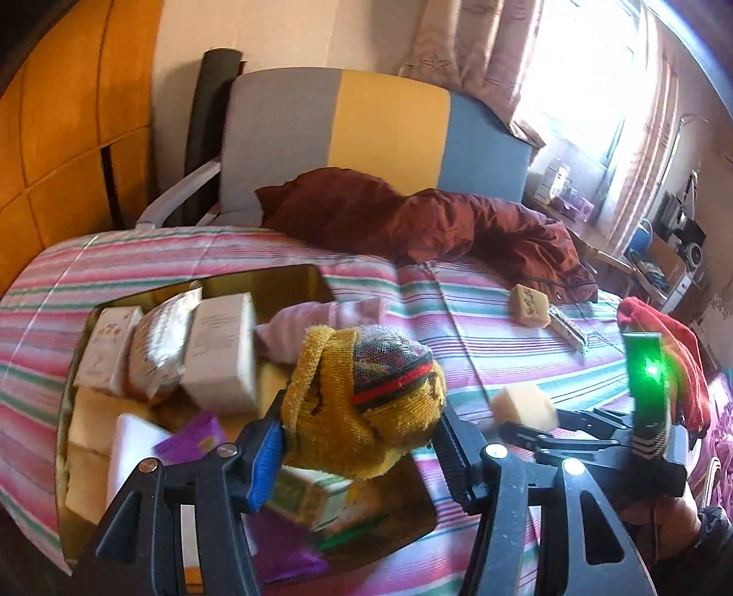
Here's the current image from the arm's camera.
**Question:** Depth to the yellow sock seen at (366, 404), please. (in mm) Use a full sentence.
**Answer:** In camera coordinates, the yellow sock seen at (366, 404) has a depth of 92 mm.

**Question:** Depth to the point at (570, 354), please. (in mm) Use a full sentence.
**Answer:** In camera coordinates, the point at (570, 354) has a depth of 356 mm.

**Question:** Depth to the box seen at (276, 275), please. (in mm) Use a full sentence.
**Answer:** In camera coordinates, the box seen at (276, 275) has a depth of 292 mm.

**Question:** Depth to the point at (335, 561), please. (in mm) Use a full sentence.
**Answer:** In camera coordinates, the point at (335, 561) has a depth of 137 mm.

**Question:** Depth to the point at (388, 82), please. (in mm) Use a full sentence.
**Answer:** In camera coordinates, the point at (388, 82) has a depth of 674 mm.

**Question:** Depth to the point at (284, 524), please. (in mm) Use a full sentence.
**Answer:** In camera coordinates, the point at (284, 524) has a depth of 138 mm.

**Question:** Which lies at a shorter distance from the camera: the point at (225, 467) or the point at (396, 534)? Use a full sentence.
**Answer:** The point at (225, 467) and the point at (396, 534) differ in depth, and the closer of them is the point at (225, 467).

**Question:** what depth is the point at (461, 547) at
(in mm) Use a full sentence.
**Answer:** The point at (461, 547) sits 160 mm from the camera.

